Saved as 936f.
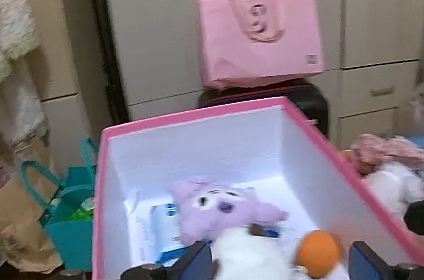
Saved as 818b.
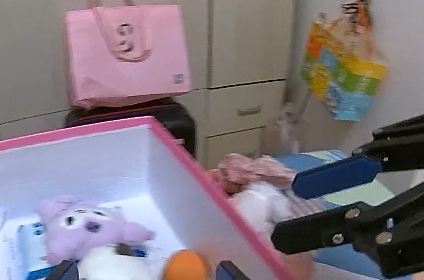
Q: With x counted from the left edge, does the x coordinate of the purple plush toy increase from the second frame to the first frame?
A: Yes.
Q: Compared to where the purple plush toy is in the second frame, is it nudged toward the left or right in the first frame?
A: Right.
